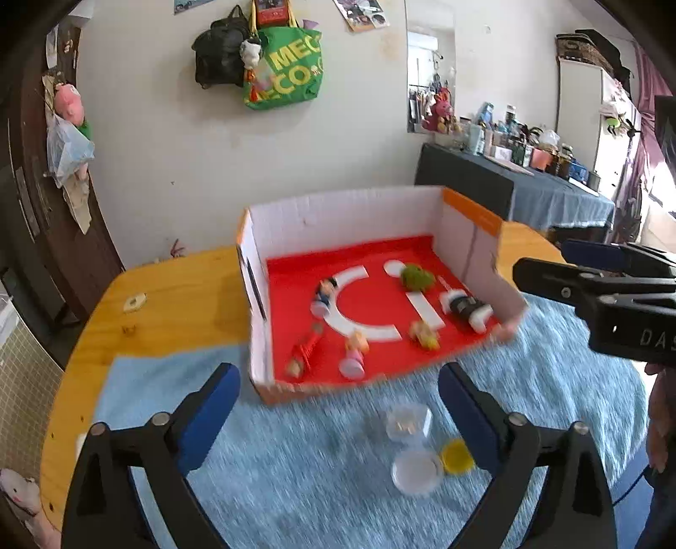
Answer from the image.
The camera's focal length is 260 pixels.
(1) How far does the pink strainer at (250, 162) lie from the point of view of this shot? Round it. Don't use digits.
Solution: Can't see any pink strainer.
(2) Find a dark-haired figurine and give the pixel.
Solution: (324, 294)
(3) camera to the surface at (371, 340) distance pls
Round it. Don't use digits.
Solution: Eleven inches.
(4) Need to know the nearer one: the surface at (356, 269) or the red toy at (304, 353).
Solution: The red toy at (304, 353).
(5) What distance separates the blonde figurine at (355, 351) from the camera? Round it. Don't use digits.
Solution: Ten inches.
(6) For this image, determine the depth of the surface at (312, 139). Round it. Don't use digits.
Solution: Forty-three inches.
